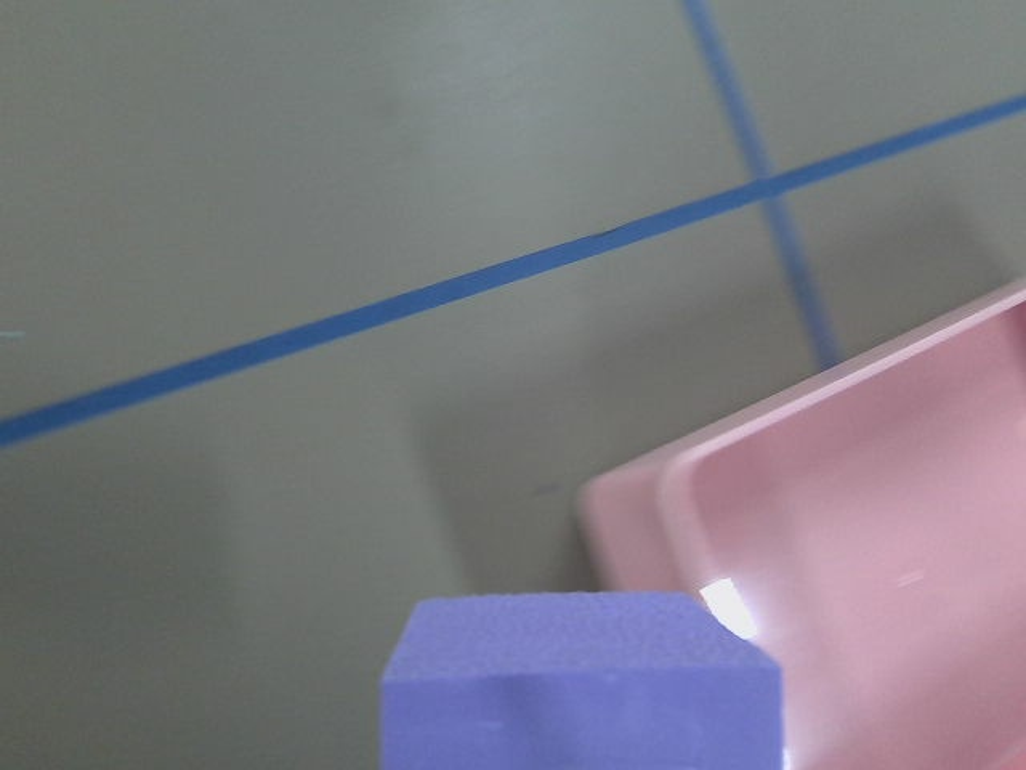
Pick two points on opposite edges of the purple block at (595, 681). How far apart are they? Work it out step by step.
Actual size: about 5.9 cm
Edge pixels: (383, 681), (779, 681)
Apparent size = 779 - 383 = 396 px
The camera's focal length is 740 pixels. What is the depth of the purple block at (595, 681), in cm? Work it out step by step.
Depth = focal length * actual size / apparent size = 740 * 5.9 / 396 = 11.0 cm
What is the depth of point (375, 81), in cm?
35.1
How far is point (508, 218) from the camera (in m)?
0.37
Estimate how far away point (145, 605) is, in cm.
29.5
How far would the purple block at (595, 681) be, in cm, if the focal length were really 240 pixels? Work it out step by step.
Depth = focal length * actual size / apparent size = 240 * 5.9 / 396 = 3.6 cm
